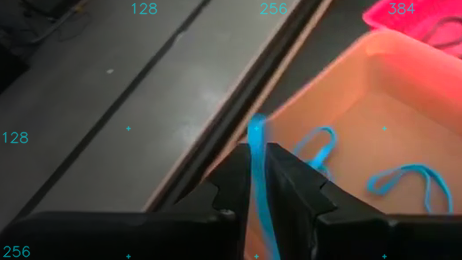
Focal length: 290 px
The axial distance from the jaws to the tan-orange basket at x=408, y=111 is 13.0 centimeters.
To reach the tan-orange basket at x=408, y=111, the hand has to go right.
